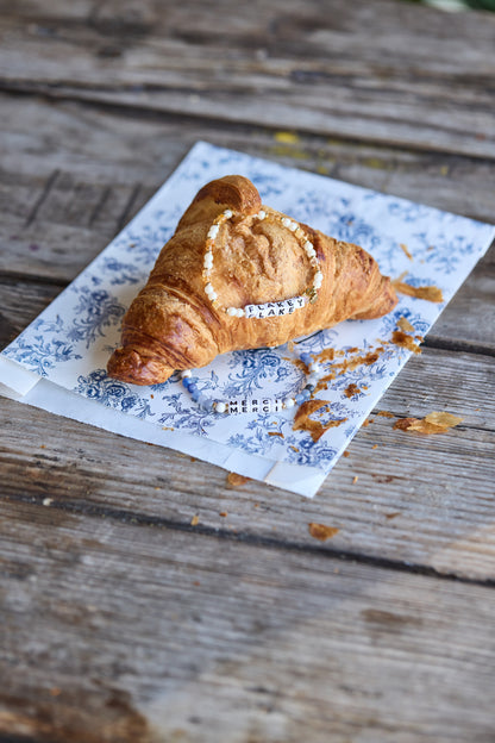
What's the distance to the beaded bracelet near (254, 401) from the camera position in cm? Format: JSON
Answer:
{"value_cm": 58.7}
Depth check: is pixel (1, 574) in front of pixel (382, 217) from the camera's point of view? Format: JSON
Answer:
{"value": true}
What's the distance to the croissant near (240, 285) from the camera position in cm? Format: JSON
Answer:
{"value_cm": 57.8}
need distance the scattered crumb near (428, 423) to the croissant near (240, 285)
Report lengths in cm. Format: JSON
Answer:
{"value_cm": 12.2}
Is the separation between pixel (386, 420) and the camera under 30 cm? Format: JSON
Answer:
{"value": false}
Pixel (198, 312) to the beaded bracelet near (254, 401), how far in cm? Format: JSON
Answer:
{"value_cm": 5.5}
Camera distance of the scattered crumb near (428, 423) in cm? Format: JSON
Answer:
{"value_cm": 58.7}
